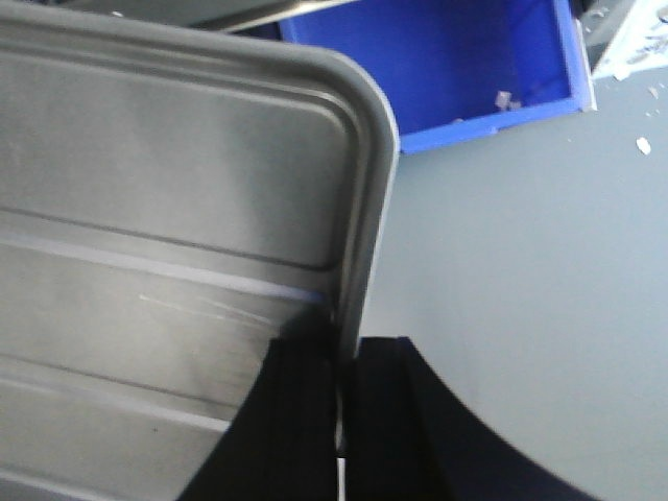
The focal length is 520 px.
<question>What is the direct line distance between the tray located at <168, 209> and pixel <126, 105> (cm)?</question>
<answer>2.3cm</answer>
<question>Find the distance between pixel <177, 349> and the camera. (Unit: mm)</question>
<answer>115mm</answer>
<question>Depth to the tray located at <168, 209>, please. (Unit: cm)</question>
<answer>11.4cm</answer>
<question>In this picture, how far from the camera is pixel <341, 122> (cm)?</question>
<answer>9.8cm</answer>
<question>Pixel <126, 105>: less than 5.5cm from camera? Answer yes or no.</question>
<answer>no</answer>
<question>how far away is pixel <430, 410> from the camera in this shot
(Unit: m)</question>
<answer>0.080m</answer>
